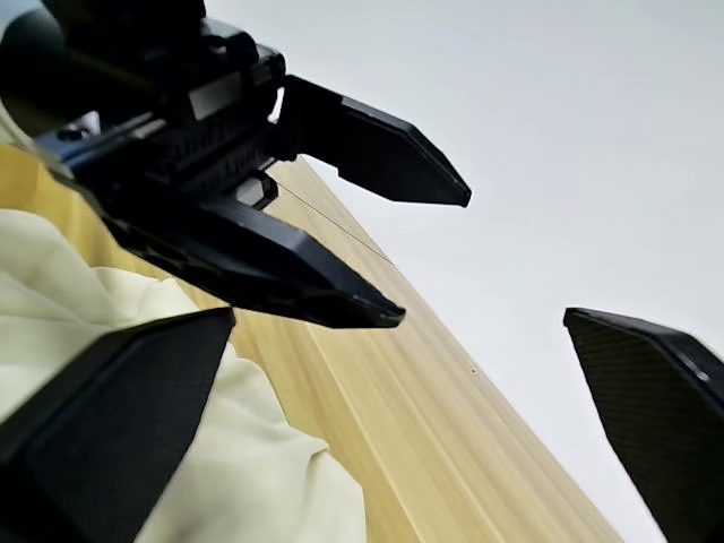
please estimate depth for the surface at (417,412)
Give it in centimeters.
36.0cm, roughly.
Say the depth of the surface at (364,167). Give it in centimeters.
It's about 14.2cm away.
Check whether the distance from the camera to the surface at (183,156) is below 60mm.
nope
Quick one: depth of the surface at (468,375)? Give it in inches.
Estimated at 22.4in.
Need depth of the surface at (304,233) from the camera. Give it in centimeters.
That's 9.1cm.
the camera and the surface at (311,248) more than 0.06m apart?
yep
